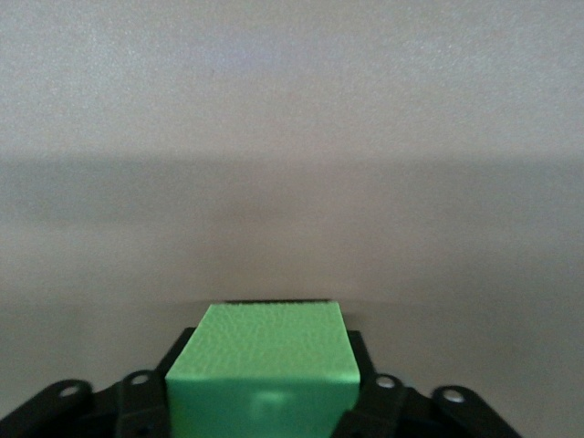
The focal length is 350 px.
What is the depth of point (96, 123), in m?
0.148
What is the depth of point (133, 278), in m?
0.167
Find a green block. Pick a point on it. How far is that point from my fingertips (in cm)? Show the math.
Where the fingertips would meet: at (272, 356), depth ≈ 16.4 cm
Green block: at (265, 370), depth ≈ 11.4 cm
Forward = object depth - fingertip depth = 11.4 - 16.4 = -5.0 cm
Right of the fingertips ≈ 0.1 cm
Down from the fingertips ≈ -1.5 cm
Distance = √(forward² + right² + down²) = √((-5.0)² + 0.1² + (-1.5)²) = 5.2 cm
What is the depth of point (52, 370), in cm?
18.3
